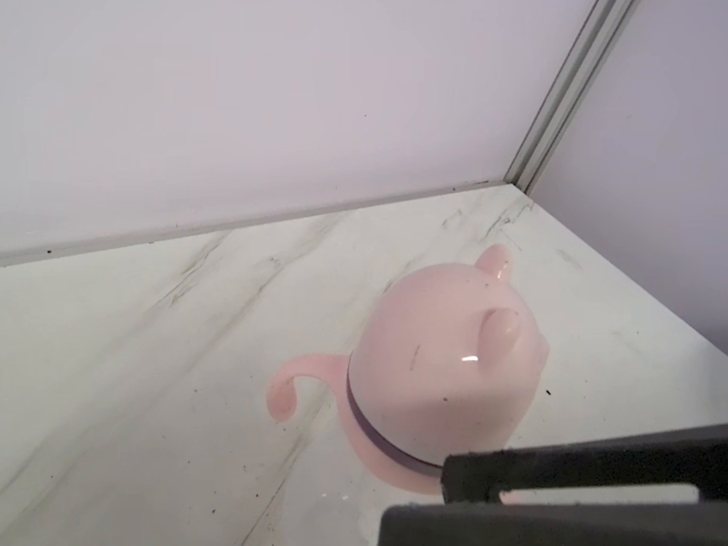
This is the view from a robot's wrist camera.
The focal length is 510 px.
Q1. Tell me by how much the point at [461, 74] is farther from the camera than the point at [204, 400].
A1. ~27.2 cm

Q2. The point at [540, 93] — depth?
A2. ~71.6 cm

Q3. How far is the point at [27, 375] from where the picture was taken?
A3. ~30.0 cm

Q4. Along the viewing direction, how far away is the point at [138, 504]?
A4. ~26.9 cm

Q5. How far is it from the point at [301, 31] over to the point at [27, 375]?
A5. ~33.3 cm

